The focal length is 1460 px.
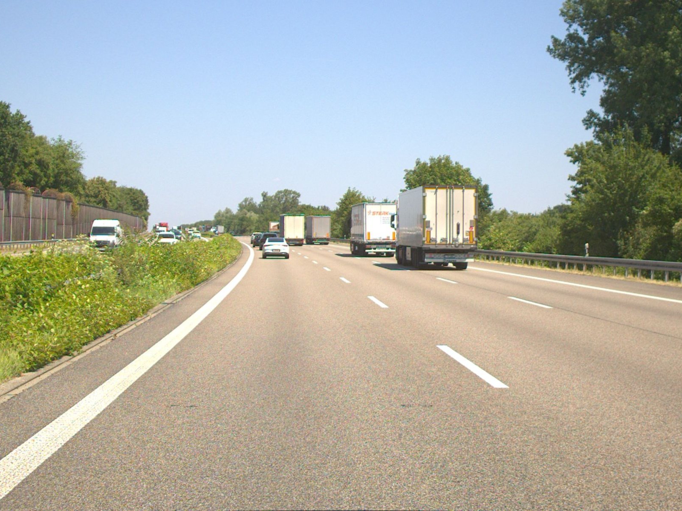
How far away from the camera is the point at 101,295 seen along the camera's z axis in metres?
24.8

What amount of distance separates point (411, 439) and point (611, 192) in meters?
62.9

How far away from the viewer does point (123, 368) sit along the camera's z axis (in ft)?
57.2

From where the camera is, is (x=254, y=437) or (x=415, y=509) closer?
(x=415, y=509)

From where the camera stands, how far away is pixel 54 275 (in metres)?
23.9

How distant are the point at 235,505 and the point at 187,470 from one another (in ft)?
4.26

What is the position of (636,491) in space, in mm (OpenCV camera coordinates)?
(1818, 1442, 9002)

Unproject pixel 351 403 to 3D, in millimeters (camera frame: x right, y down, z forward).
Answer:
(100, 1388, 13838)

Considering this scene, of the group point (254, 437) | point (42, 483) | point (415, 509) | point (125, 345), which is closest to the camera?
point (415, 509)

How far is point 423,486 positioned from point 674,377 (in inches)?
315

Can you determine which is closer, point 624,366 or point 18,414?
point 18,414

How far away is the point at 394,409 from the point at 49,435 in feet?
11.4

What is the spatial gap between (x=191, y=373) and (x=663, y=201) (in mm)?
46666

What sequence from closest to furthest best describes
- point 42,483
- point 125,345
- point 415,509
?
1. point 415,509
2. point 42,483
3. point 125,345

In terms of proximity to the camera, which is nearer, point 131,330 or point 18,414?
point 18,414

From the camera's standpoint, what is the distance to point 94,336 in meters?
20.3

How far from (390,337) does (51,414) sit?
36.4 ft

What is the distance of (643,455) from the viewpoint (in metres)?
10.5

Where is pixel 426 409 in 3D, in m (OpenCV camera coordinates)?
(0.78, 1.40, 13.35)

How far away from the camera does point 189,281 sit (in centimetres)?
4128

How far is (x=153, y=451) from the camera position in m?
10.6

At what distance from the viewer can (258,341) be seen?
22.1 metres

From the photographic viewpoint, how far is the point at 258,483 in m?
9.23
